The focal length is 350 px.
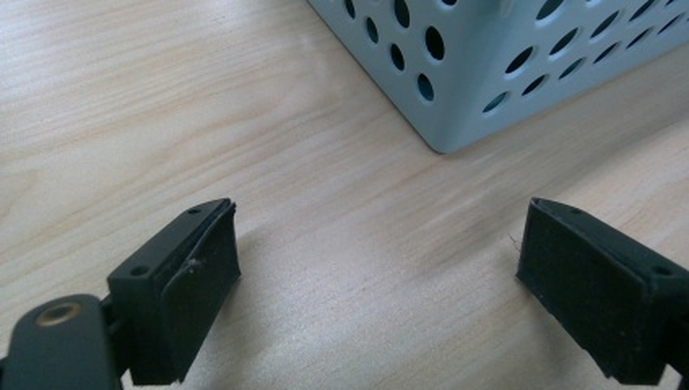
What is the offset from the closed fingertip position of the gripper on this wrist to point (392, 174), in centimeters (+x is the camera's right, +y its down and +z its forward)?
(0.6, -1.4, 0.2)

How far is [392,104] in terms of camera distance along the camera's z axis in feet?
0.43

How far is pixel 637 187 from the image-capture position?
0.376 ft

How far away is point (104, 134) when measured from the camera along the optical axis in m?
0.12

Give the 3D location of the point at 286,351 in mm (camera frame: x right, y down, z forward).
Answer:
(-15, 40, 91)

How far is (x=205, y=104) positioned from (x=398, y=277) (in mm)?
92

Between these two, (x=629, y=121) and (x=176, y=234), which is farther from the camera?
(x=629, y=121)

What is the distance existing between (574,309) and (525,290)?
2.7cm

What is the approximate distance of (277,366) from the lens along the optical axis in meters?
0.09

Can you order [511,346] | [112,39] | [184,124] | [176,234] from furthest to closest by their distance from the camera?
[112,39] → [184,124] → [511,346] → [176,234]

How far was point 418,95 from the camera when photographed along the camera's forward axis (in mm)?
108

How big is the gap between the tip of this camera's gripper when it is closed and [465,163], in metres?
0.04

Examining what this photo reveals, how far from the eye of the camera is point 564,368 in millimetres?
89

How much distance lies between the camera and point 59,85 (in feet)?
0.44

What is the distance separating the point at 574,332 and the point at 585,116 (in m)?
0.09

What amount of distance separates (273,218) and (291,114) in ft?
0.14

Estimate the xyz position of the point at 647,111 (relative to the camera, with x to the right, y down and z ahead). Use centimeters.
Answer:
(11.2, -3.1, 13.0)

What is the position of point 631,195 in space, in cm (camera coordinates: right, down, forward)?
(9.3, 0.0, 11.3)

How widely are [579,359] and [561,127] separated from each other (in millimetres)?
78

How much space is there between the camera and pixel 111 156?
4.66 inches

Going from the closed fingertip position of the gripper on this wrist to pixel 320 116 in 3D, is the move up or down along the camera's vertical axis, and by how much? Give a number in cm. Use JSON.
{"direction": "up", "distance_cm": 3.6}

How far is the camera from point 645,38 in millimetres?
116

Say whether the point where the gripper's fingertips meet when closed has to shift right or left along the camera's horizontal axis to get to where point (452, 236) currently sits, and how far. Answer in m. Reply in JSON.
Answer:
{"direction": "right", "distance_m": 0.023}

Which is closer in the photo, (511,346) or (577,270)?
(577,270)

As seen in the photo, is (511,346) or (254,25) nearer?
(511,346)

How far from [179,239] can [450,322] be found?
0.07m

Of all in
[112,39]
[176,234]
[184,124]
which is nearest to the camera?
[176,234]
